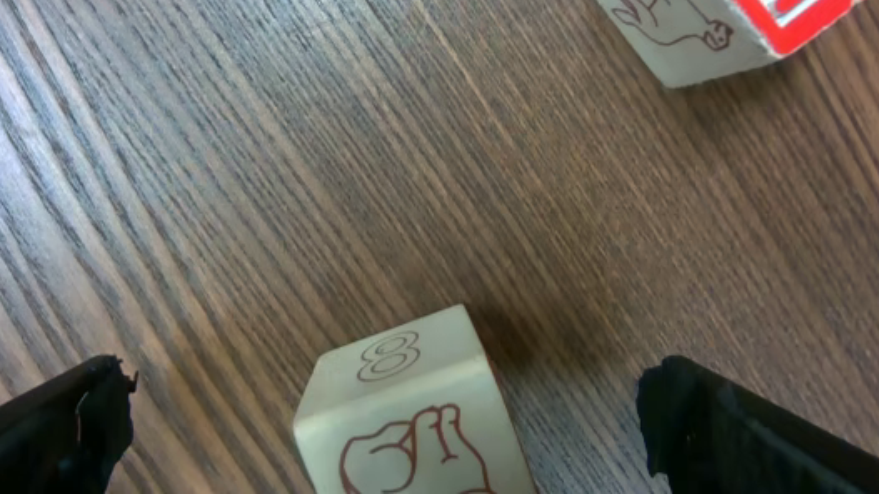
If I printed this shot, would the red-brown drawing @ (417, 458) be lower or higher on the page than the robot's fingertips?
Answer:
lower
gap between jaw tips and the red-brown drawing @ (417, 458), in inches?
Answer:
around 0.8 in
